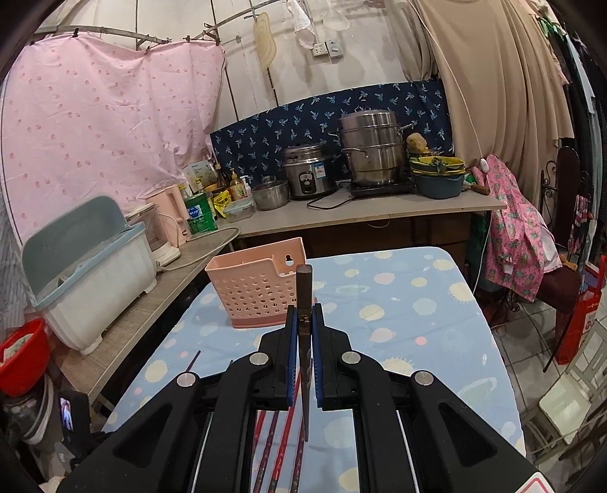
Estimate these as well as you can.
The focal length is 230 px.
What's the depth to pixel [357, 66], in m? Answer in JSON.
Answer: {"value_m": 1.031}
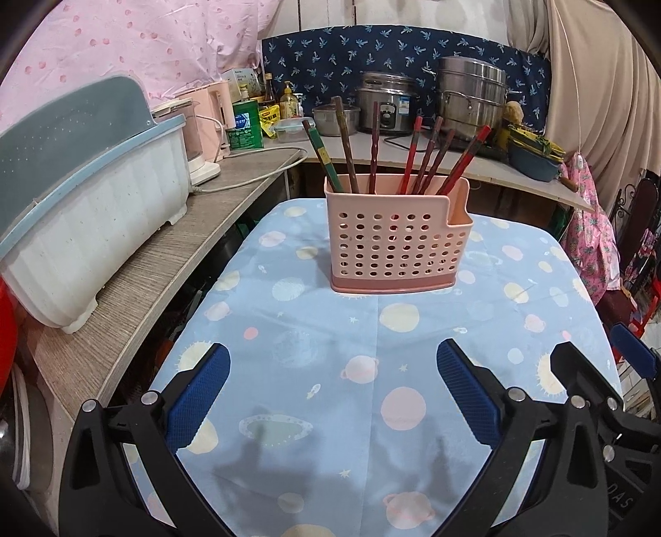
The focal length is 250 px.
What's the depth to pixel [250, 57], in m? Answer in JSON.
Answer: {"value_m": 0.874}
